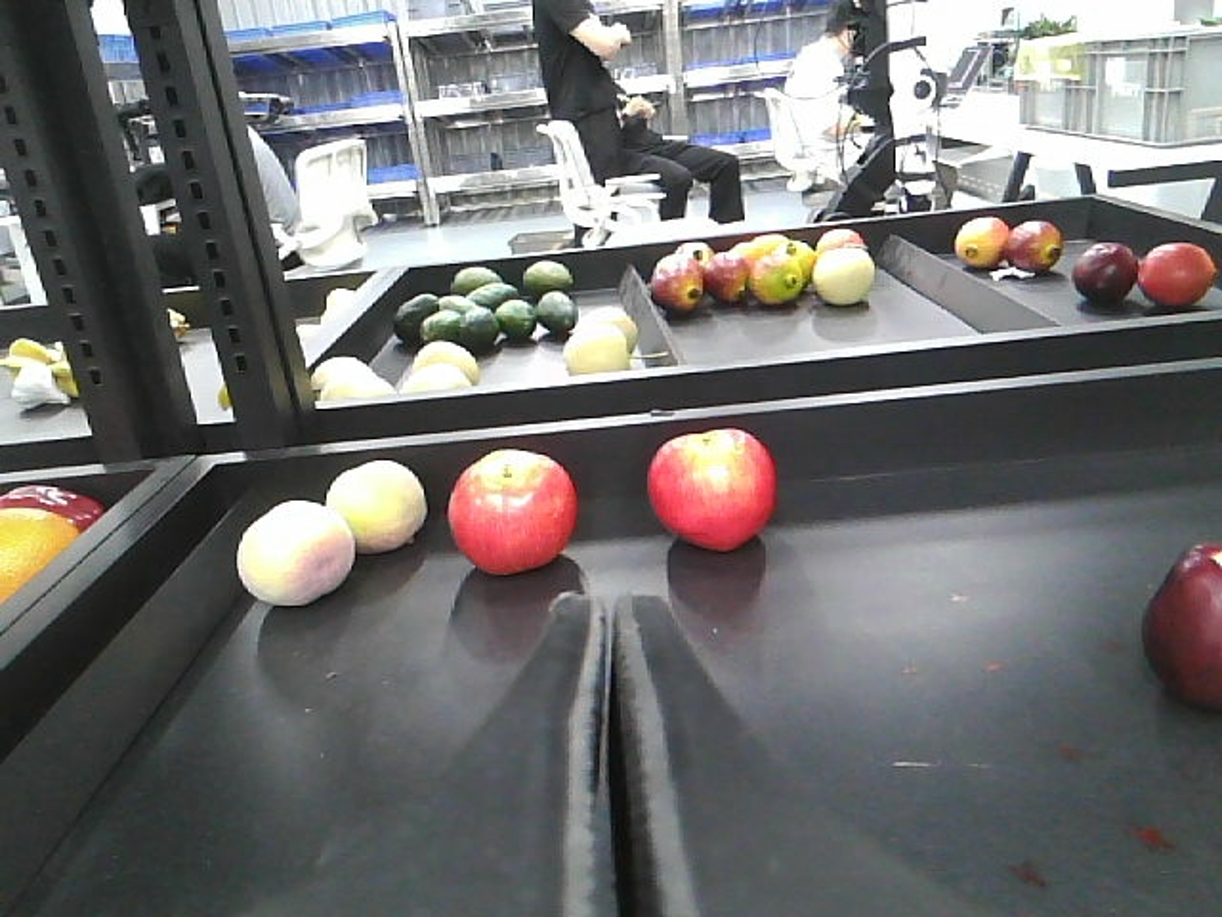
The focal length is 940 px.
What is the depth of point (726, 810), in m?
0.07
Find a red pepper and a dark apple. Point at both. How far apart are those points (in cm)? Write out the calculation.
Red pepper: pixel (79, 507), depth ≈ 78.9 cm
Dark apple: pixel (715, 476), depth ≈ 68.9 cm
Difference in the image plane ≈ 51.6 cm
Depth difference = 78.9 - 68.9 = 10.0 cm
Distance = √(difference in the image plane² + depth difference²) = √(51.6² + 10.0²) = 52.6 cm
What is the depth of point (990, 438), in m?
0.81
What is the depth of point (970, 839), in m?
0.44
